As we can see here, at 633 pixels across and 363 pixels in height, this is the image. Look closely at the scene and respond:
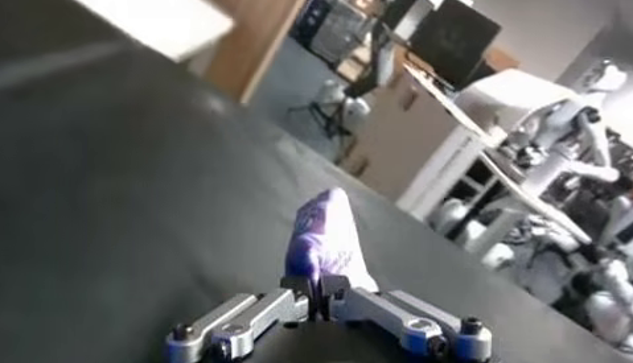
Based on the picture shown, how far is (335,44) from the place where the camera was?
624.4cm

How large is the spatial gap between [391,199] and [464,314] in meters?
0.86

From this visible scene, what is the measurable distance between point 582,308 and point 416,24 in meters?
1.99

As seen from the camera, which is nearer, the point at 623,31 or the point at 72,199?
the point at 72,199

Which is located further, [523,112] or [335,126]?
[335,126]

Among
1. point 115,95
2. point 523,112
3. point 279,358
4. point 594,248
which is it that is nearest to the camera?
point 279,358

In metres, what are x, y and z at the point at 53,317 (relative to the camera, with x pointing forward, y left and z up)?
(0.206, 0.129, -0.067)

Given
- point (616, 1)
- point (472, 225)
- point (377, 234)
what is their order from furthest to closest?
point (616, 1)
point (472, 225)
point (377, 234)

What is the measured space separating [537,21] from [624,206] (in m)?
6.45

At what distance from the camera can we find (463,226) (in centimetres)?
251.3

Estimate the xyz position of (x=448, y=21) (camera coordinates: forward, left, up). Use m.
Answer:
(2.163, -0.652, 0.791)

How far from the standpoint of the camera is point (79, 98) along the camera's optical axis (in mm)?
367

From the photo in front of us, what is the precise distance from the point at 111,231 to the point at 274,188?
20.1 centimetres

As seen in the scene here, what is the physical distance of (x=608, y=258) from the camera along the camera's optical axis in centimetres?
167.1

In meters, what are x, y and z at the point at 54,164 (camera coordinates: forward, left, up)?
(0.287, 0.179, 0.012)

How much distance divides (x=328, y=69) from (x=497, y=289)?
5.48m

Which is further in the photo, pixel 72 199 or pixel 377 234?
pixel 377 234

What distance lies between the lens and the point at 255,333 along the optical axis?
16.9 centimetres

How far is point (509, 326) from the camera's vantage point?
0.53 m

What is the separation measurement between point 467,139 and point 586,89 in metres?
2.09

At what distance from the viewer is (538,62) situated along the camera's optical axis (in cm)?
761.3

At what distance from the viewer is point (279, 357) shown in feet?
0.50

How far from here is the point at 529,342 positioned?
52.4 centimetres
